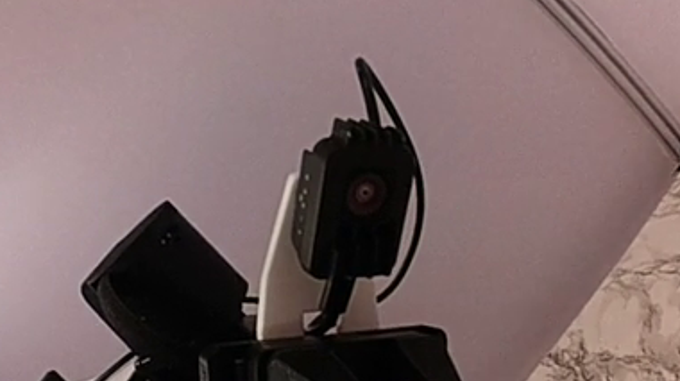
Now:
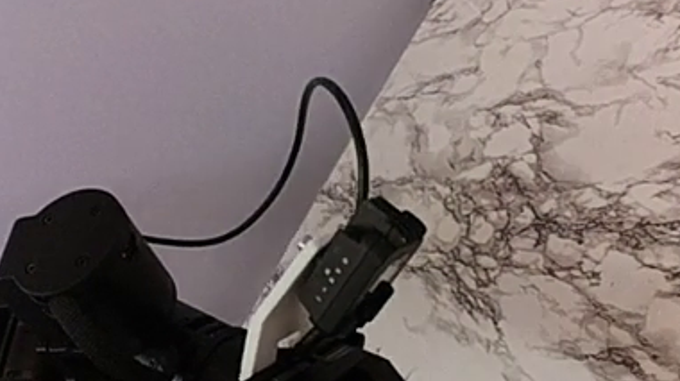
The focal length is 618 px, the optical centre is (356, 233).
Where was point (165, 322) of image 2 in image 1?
moved
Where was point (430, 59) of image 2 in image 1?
[670, 237]
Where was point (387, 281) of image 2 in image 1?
moved
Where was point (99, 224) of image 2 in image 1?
moved
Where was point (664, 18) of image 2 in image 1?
out of view
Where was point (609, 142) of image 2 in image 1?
out of view
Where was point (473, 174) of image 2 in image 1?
out of view
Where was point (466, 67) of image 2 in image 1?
out of view
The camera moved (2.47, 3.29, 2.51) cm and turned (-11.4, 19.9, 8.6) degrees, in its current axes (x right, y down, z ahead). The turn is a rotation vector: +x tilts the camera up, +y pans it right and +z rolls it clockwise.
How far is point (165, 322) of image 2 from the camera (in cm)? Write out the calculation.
Same point in image 1: it moved, so can't triangulate
Depth by eye ≈ 27.1 cm
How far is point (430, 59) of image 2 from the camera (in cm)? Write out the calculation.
Same point in image 1: (670, 237)
Lens distortion: too large to triangulate
Depth by eye ≈ 74.5 cm
